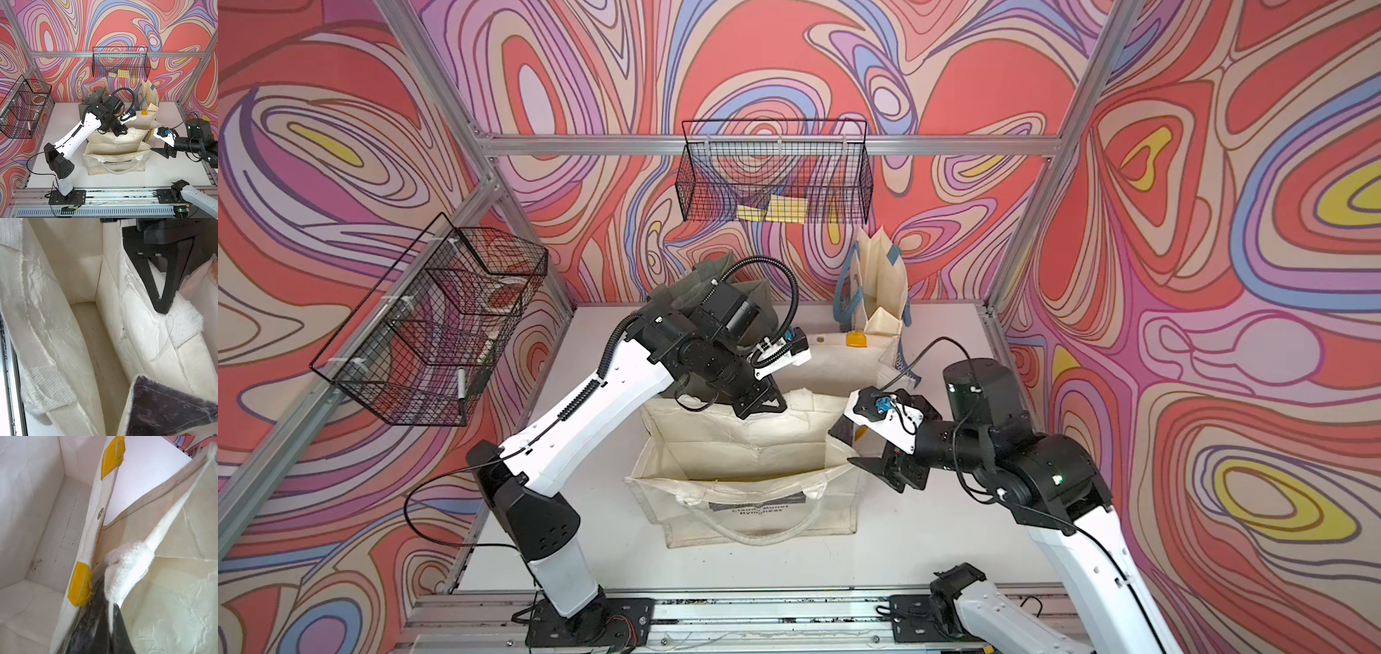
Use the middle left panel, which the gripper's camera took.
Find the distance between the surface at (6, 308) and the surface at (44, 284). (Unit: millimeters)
56 millimeters
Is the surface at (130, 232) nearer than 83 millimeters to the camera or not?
no
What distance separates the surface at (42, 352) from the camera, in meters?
0.20 meters
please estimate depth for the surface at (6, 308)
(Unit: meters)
0.20 meters
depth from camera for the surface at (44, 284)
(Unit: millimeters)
247 millimeters
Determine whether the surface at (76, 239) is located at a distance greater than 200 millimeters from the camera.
yes
